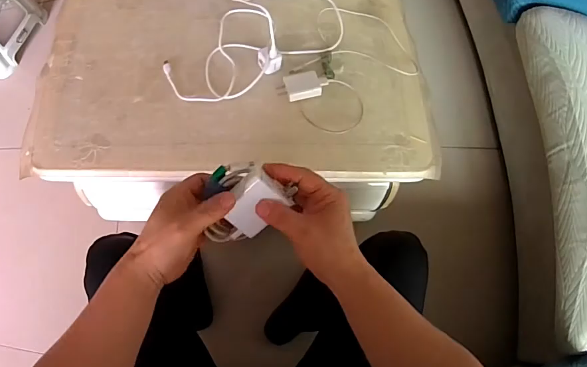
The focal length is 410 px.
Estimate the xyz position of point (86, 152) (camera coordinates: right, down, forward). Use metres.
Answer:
(-0.324, -0.050, 0.588)

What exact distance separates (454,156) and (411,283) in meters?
0.621

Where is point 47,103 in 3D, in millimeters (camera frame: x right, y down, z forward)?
(-421, -142, 611)

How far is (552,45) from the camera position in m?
0.821

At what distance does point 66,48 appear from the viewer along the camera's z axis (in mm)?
633

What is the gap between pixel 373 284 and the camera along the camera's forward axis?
377 millimetres

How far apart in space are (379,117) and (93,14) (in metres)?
0.557

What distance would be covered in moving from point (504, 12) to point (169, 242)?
1095mm

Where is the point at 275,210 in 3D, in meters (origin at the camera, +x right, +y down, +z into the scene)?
(-0.017, 0.025, 0.383)

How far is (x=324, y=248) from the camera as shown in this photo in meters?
0.376

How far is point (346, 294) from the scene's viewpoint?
380mm

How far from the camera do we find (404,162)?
644mm

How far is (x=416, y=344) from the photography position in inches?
14.18

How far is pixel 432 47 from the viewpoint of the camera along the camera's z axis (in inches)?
47.88

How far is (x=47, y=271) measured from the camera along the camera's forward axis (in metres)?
1.026
